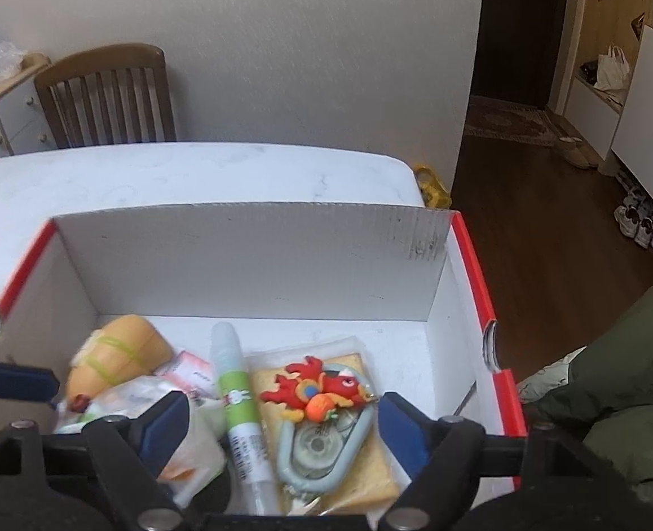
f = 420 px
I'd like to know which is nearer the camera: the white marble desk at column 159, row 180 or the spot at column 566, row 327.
Depth-wise, of the white marble desk at column 159, row 180 and the spot at column 566, row 327, the nearer is the white marble desk at column 159, row 180.
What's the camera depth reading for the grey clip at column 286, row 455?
The estimated depth of the grey clip at column 286, row 455 from the camera is 7.8 inches.
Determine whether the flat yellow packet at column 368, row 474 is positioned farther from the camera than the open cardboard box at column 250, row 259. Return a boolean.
false
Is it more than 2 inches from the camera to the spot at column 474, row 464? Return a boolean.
true
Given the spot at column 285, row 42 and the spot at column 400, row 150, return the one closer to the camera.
In this photo, of the spot at column 285, row 42 and the spot at column 400, row 150, the one closer to the camera is the spot at column 285, row 42.
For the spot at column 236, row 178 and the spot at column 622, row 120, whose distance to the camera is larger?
As for the spot at column 236, row 178 and the spot at column 622, row 120, the farther away is the spot at column 622, row 120.
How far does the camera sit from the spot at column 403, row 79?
The spot at column 403, row 79 appears at a camera distance of 42.9 inches.
